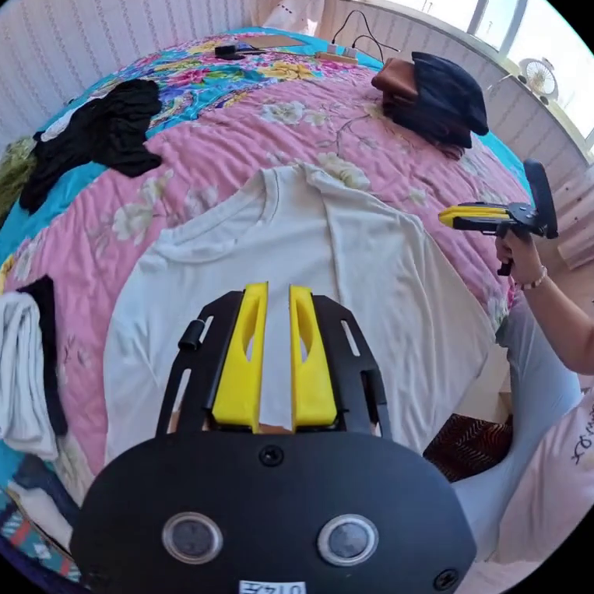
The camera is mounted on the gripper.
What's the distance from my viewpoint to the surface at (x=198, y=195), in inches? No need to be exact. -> The camera is 15in from the surface at (x=198, y=195).
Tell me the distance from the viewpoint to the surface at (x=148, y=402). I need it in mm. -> Somewhere near 276mm.
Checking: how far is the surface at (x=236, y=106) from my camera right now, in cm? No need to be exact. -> Roughly 49cm from the viewpoint.
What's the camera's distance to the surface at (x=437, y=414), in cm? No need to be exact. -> 33cm or so.
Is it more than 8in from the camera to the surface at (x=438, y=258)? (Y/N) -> Y
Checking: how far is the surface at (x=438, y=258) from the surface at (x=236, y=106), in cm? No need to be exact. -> Looks like 70cm.
